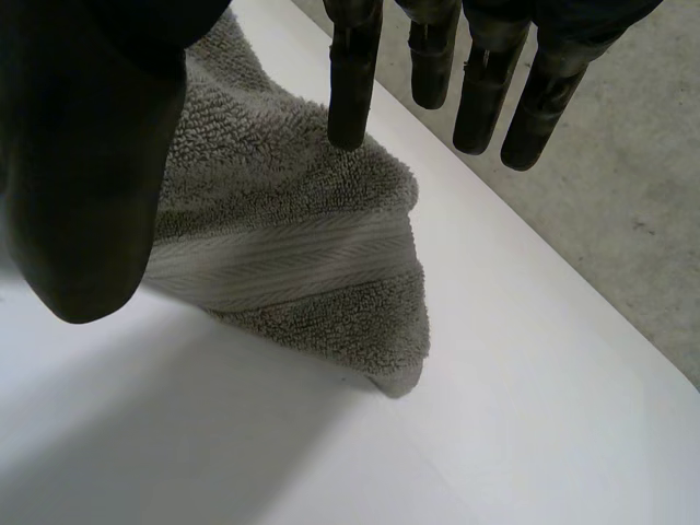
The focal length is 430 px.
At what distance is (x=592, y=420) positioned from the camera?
0.440 meters

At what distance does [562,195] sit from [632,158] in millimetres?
100

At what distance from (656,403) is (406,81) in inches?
23.46

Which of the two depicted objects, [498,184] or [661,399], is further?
[498,184]

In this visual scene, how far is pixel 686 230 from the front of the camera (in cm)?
58.0

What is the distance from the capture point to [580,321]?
55.8 cm

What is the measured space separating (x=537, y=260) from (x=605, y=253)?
0.118 metres

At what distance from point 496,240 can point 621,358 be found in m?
0.223

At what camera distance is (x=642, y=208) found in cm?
60.0

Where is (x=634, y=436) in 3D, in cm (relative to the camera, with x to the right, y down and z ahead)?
(31.3, 19.3, 46.2)

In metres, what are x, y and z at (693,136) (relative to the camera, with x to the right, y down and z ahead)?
(0.450, -0.159, 0.553)

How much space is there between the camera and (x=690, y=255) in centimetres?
58.3

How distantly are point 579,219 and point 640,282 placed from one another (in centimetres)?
12.5

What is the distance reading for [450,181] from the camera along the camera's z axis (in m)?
0.624

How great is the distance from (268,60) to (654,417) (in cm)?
65.4

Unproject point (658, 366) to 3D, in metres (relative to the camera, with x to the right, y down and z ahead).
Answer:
(0.439, 0.152, 0.598)

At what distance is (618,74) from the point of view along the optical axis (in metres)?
0.579

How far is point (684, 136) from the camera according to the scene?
1.830 feet

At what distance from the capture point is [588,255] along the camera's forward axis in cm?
65.0
